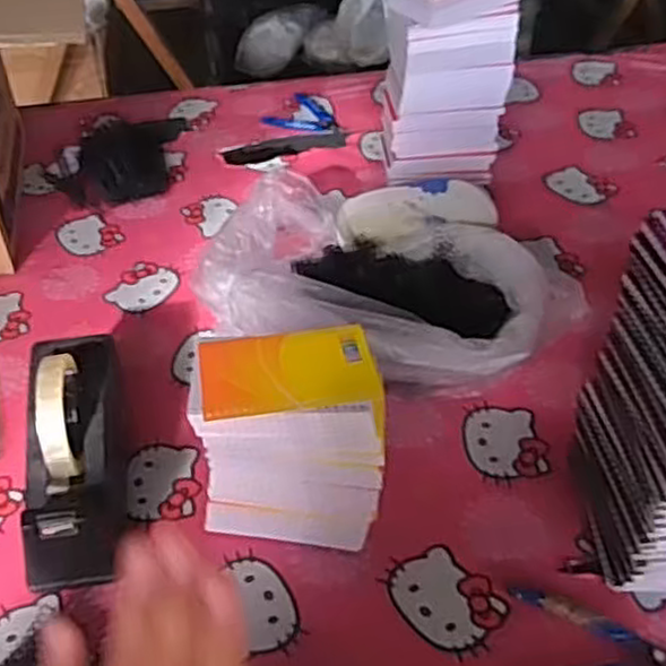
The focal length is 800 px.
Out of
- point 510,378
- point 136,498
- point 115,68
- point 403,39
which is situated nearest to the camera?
point 136,498

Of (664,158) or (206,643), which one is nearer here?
(206,643)

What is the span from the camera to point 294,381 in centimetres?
60.1

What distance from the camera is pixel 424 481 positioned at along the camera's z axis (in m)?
0.750

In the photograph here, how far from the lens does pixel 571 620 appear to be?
65.7cm

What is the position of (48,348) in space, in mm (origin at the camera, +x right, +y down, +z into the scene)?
(-268, 14, 733)

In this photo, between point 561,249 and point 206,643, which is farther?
point 561,249

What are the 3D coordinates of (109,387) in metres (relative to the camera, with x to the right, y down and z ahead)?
(-0.205, 0.048, 0.722)

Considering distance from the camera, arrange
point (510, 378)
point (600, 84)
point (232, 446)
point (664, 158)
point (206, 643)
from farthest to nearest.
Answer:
1. point (600, 84)
2. point (664, 158)
3. point (510, 378)
4. point (232, 446)
5. point (206, 643)

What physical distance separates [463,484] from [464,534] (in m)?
0.050

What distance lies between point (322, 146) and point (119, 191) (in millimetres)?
303

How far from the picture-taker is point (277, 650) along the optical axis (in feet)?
2.105

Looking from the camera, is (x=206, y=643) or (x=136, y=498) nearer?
(x=206, y=643)

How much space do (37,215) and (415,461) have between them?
595 mm

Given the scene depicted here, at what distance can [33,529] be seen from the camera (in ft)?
2.006

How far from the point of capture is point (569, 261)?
971mm

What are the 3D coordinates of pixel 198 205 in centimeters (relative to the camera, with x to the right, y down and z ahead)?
(-18.1, -17.2, 104.1)

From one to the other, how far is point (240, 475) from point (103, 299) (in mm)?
373

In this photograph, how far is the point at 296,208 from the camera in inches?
35.97

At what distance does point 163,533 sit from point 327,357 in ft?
0.974

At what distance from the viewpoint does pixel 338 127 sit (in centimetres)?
116.6

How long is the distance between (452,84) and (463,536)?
539 mm

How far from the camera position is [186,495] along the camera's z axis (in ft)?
2.407
